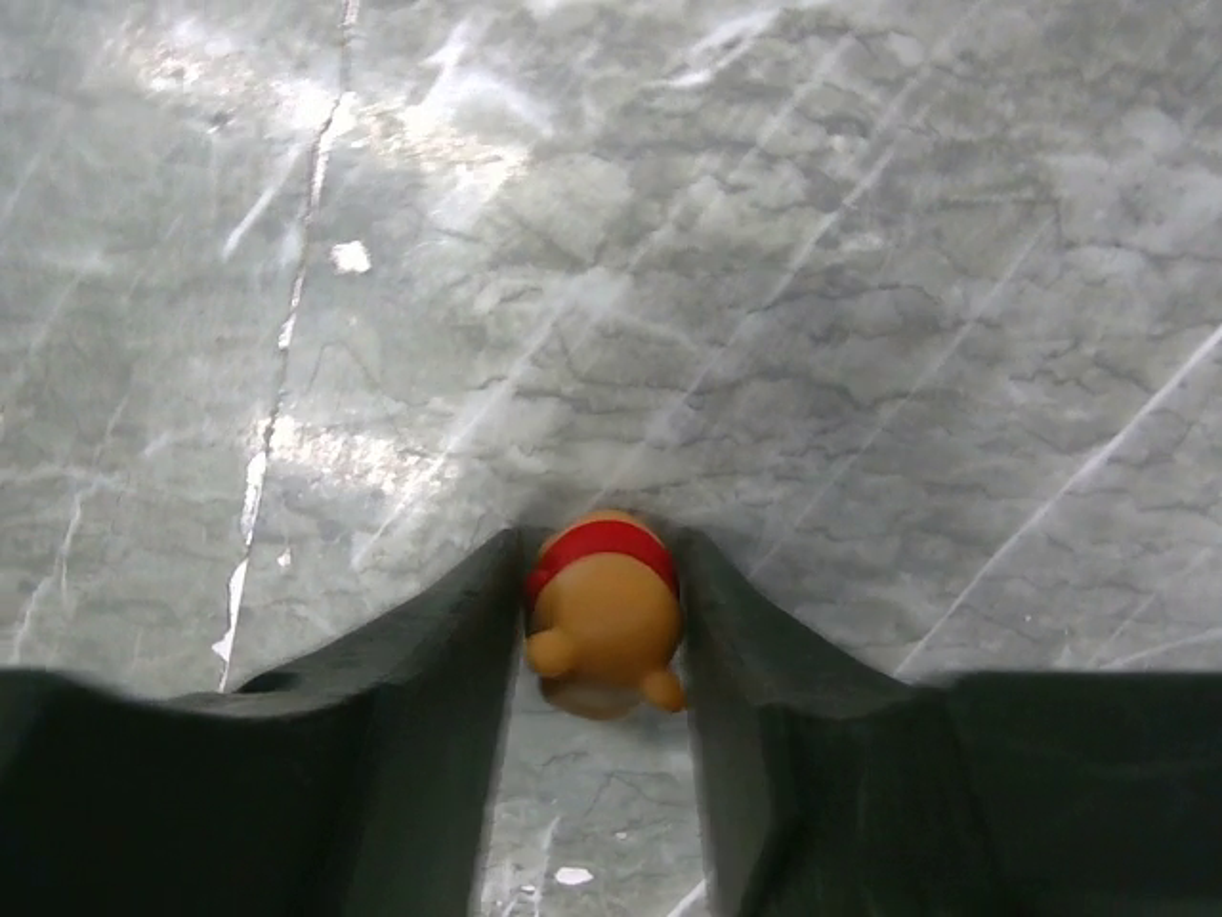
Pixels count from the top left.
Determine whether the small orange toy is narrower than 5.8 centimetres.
Yes.
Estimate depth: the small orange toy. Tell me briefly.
The camera is 11.4 centimetres from the small orange toy.
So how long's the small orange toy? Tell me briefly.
It comes to about 3.6 centimetres.
